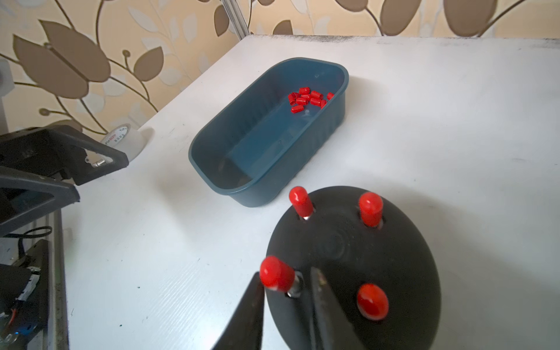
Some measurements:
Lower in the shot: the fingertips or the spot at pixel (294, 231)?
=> The fingertips
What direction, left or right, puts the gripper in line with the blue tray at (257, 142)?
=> Left
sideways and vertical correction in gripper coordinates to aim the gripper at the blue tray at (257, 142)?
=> Left 2.1 inches, down 1.2 inches
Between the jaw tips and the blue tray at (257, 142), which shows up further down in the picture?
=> The jaw tips
